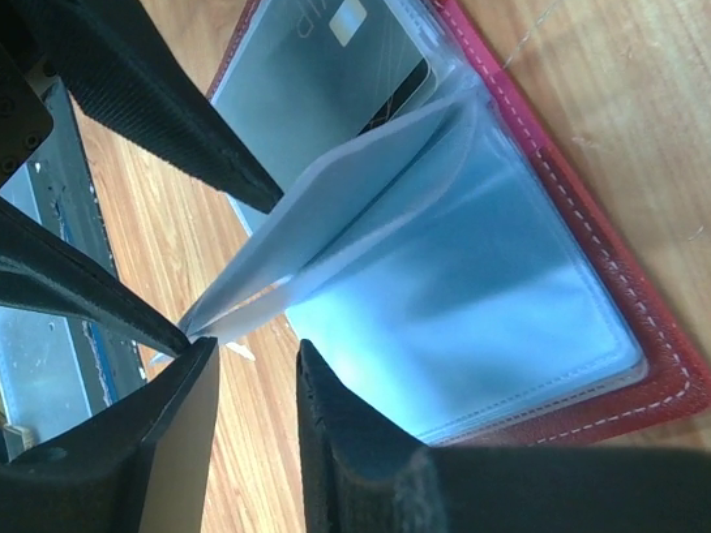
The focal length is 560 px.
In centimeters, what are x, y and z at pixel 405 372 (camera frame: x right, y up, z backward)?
(1.3, -2.8, -15.4)

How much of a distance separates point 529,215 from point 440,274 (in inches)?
1.05

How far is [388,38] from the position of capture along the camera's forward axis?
138 millimetres

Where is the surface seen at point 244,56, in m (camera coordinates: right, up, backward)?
(-0.036, 0.067, -0.177)

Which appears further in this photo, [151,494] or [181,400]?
[181,400]

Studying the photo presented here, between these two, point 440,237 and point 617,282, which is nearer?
point 617,282

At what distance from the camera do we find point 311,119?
0.530ft

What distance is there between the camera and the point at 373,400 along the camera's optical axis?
0.165 meters

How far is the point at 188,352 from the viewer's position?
0.409 ft

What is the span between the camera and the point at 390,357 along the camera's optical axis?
157 millimetres

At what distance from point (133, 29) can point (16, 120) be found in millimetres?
54

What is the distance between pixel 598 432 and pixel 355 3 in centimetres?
11.4

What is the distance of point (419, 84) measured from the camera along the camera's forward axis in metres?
0.135

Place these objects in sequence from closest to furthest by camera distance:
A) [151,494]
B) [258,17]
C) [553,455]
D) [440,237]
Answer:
[553,455], [151,494], [440,237], [258,17]

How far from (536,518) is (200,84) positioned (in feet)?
0.727

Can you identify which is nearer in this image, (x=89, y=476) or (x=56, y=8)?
(x=89, y=476)

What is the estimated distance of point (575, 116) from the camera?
0.122 metres

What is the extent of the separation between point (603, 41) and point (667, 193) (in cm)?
3.2

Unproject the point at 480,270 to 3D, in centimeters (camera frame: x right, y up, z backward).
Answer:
(2.8, -0.1, -13.3)

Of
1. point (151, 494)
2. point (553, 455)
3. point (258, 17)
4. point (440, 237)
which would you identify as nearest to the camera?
point (553, 455)

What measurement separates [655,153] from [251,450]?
0.193m

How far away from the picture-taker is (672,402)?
0.371 feet

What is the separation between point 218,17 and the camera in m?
0.206
